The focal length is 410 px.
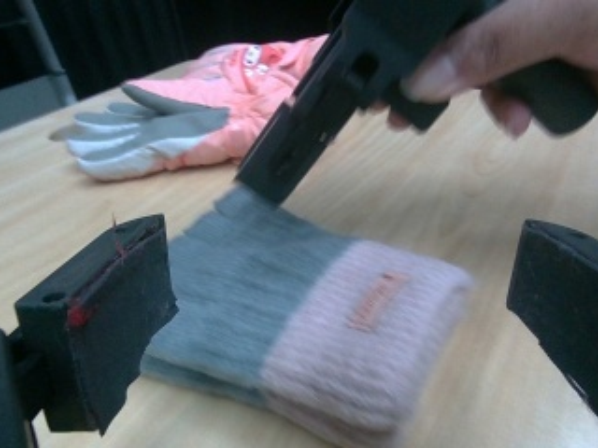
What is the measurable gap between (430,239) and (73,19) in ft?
5.203

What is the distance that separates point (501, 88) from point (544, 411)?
0.130 m

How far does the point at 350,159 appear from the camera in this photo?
31.6 cm

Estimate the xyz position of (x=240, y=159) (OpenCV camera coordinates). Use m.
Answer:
(-0.047, -0.052, 0.328)

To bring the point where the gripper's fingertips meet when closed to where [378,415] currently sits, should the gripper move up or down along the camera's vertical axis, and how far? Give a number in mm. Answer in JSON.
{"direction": "down", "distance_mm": 55}

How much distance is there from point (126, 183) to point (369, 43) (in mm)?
251

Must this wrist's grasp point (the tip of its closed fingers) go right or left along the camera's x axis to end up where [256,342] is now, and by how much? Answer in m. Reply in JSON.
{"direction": "left", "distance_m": 0.027}

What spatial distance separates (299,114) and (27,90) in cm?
159.8

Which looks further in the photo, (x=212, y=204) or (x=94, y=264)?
(x=212, y=204)

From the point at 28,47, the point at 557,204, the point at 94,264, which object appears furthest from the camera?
the point at 28,47

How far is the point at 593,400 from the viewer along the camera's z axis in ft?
0.243

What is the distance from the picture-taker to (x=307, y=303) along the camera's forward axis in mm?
170

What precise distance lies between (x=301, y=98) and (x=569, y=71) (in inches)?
4.29

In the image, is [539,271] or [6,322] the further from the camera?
[6,322]

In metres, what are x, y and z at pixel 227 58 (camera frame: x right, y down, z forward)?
(-0.075, -0.173, 0.425)

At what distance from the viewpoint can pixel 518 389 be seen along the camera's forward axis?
15.6 cm

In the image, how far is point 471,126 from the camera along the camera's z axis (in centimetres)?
34.3

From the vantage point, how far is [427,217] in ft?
0.813

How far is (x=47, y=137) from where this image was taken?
41.9cm

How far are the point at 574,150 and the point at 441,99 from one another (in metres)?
0.203

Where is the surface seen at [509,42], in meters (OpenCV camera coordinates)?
(0.073, -0.063, 0.139)

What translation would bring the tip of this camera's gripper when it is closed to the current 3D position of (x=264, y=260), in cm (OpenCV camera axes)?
(-2.7, 1.0, 8.4)

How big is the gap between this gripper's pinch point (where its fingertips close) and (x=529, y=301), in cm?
4.8

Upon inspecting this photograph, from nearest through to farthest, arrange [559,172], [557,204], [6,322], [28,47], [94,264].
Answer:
[94,264] < [6,322] < [557,204] < [559,172] < [28,47]

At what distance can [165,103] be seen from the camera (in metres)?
0.337

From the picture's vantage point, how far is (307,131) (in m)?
0.164

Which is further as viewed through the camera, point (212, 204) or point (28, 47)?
point (28, 47)
